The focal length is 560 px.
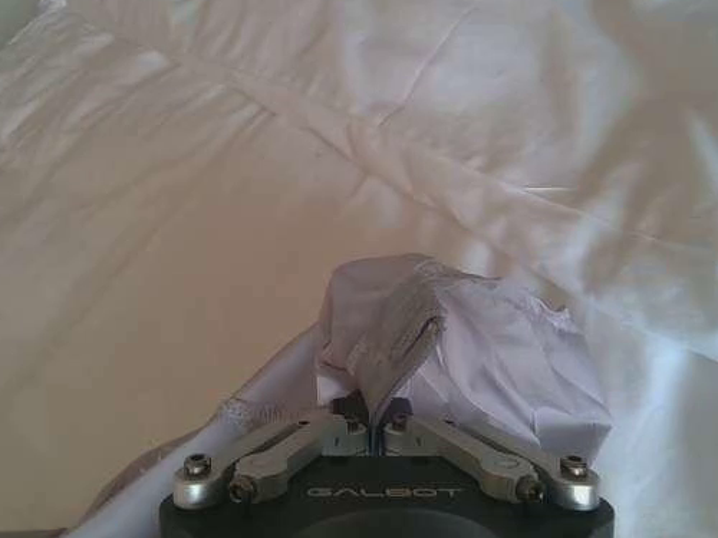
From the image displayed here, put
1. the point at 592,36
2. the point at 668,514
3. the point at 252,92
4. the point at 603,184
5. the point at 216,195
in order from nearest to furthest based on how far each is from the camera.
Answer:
the point at 668,514
the point at 603,184
the point at 592,36
the point at 216,195
the point at 252,92

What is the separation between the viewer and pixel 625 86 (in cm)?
33.2

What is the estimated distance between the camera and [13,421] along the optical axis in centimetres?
47.6

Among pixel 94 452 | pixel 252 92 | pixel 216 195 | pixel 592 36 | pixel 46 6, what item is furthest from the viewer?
pixel 46 6

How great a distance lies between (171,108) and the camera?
0.66 m

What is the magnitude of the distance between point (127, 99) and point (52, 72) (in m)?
0.39

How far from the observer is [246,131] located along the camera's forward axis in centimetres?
55.2

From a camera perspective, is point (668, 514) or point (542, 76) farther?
point (542, 76)

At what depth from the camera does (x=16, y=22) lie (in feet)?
9.69

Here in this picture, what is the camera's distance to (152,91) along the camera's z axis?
71.1 centimetres

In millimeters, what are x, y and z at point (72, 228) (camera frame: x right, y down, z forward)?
(-317, -44, 608)

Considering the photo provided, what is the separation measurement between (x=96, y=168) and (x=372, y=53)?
1.266 feet

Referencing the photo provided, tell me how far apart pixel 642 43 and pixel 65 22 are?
4.134ft

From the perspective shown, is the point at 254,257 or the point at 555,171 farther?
the point at 254,257

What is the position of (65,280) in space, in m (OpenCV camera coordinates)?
(-0.300, 0.012, 0.561)

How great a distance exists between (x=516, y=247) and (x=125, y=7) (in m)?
0.82

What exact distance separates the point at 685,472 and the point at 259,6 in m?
0.55

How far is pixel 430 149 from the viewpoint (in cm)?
38.7

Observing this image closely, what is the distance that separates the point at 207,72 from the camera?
2.148 feet

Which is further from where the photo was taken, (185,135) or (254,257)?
(185,135)

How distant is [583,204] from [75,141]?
66.9 centimetres

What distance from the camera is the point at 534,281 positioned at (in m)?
0.31

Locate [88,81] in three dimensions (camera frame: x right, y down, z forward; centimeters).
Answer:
(-41.1, -28.6, 83.9)
